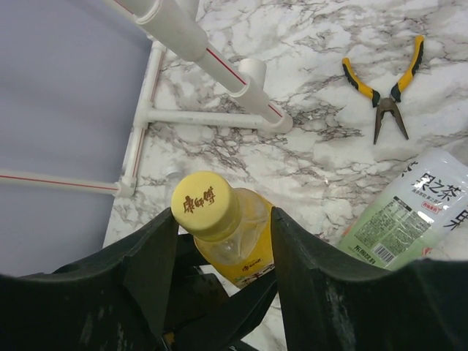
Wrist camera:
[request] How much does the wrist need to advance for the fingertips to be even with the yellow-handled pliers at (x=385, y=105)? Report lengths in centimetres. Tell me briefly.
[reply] 26.6 centimetres forward.
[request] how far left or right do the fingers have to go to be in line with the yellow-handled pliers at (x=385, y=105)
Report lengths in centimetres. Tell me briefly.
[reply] Roughly 22.6 centimetres right for the yellow-handled pliers at (x=385, y=105).
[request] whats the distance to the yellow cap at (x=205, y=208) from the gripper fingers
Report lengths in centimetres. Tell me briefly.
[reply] Roughly 2.2 centimetres.
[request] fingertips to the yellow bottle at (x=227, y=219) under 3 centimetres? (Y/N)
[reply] Y
